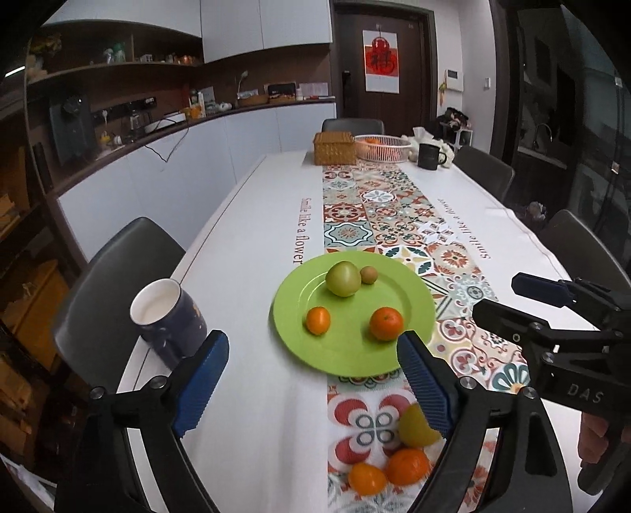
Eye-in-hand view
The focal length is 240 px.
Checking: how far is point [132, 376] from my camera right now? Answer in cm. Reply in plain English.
The distance from the camera to point [132, 376] is 25 cm.

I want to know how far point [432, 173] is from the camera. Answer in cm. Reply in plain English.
From where the picture was taken, point [432, 173] is about 79 cm away.

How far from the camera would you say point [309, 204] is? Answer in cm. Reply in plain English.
In this image, the depth of point [309, 204] is roughly 60 cm.

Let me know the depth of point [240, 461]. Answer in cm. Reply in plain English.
Point [240, 461] appears at a camera distance of 18 cm.

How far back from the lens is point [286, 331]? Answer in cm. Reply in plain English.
As far as I can tell, point [286, 331] is 29 cm from the camera.

